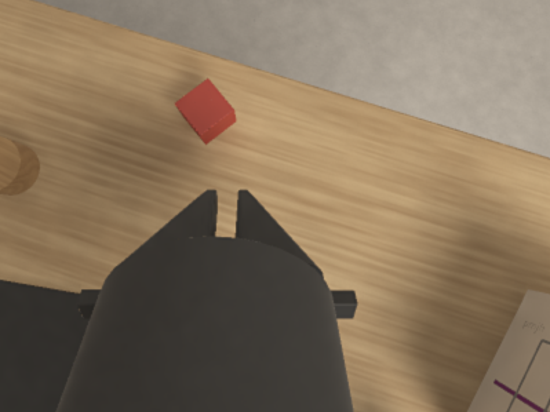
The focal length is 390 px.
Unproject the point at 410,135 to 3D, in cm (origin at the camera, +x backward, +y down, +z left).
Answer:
(-24.8, -4.6, -8.7)

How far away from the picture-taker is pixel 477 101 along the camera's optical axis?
48.09 inches

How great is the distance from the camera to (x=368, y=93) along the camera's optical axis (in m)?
1.207

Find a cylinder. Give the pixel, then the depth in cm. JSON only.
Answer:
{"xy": [0, 166], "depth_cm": 21.5}

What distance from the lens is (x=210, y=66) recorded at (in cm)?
24.5

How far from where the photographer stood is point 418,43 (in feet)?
4.021

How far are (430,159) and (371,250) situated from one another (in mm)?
70

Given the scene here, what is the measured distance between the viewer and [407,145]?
9.76 inches

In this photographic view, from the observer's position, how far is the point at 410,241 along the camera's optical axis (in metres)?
0.244

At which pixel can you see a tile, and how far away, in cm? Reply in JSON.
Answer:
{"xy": [6, 365], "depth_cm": 22.6}

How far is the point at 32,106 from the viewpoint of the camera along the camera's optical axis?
23.8 cm

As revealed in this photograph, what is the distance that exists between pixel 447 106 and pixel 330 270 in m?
1.157

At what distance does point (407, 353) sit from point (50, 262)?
21.9cm

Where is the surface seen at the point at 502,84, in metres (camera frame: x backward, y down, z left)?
(-1.229, -0.390, -0.726)

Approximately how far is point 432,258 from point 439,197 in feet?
0.124

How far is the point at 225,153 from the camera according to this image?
242 millimetres

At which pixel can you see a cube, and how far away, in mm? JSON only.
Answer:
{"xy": [207, 110], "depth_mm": 218}
